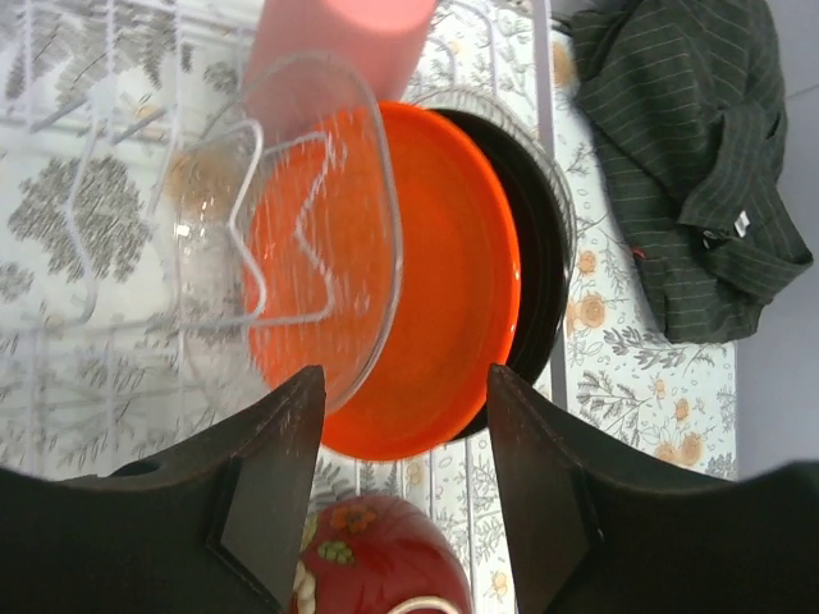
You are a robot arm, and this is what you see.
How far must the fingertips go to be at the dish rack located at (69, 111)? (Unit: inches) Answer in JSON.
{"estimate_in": 8.8}

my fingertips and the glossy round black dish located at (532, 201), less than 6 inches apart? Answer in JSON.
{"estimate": true}

